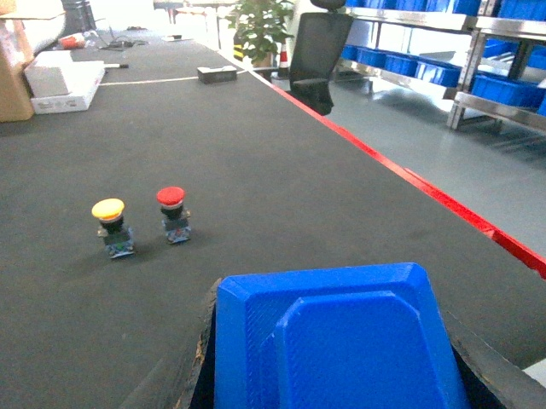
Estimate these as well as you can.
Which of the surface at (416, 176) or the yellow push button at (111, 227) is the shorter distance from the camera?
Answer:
That would be the yellow push button at (111, 227).
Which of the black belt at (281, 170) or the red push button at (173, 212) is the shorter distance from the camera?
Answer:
That would be the red push button.
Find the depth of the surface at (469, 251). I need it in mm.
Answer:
It's about 509 millimeters away.
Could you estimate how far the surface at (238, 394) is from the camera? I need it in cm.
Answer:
That's 6.4 centimeters.
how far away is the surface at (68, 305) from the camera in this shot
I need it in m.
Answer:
Maybe 0.417 meters.
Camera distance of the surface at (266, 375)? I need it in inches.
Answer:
The surface at (266, 375) sits about 2.5 inches away.
